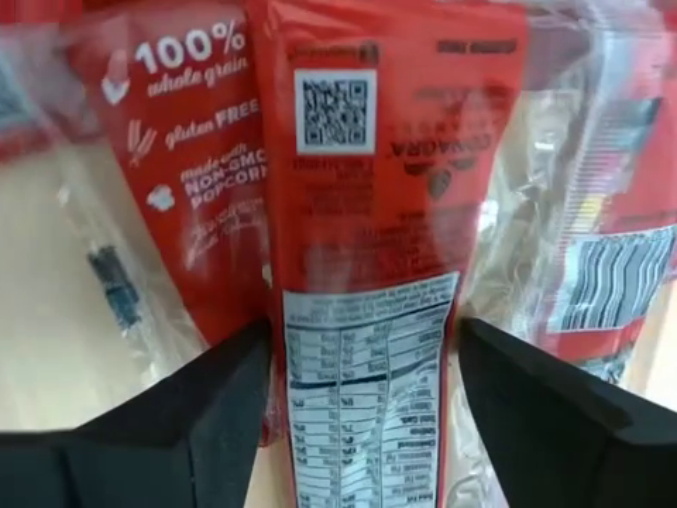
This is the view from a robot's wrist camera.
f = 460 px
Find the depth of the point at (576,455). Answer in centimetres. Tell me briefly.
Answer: From the viewpoint of this photo, the point at (576,455) is 6.5 cm away.
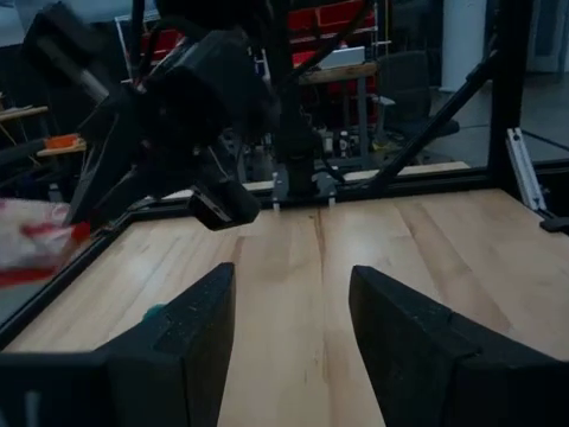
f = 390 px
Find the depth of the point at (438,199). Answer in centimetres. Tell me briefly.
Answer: From the viewpoint of this photo, the point at (438,199) is 70.7 cm away.
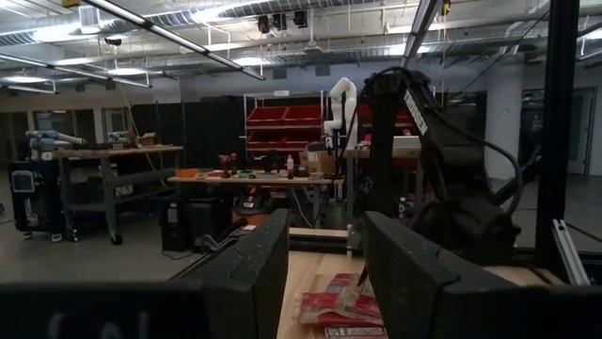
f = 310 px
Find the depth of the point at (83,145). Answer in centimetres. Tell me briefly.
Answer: From the viewpoint of this photo, the point at (83,145) is 350.9 cm away.
